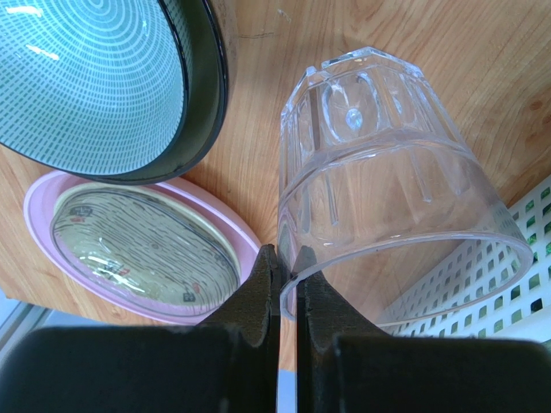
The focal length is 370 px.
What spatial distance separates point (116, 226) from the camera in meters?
0.30

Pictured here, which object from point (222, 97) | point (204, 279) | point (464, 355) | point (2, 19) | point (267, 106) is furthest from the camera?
point (204, 279)

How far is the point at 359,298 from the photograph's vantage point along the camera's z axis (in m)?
0.15

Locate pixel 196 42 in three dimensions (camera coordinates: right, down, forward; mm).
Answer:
(-25, -53, 121)

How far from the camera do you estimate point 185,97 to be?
135mm

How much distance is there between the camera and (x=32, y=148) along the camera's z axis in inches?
6.74

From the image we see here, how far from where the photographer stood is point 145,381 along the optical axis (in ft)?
0.10

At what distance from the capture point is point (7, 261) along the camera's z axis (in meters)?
0.42

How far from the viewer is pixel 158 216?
28.2cm

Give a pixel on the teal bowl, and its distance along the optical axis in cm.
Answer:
(49,78), 17.9 cm

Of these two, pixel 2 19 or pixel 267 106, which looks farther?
pixel 267 106

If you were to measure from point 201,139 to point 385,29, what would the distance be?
97 millimetres

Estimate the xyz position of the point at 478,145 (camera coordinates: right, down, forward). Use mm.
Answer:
(111, -33, 197)

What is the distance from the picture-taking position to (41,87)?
0.583ft

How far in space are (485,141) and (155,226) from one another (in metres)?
0.23

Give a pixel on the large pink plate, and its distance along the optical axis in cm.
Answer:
(36,215), 28.9 cm

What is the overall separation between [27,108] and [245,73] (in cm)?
10.3

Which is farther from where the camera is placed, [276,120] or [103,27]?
[276,120]

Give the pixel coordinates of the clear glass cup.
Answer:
(386, 189)

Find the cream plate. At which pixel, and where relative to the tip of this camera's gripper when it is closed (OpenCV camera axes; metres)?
(144, 249), offset (-0.115, 0.016, 0.168)
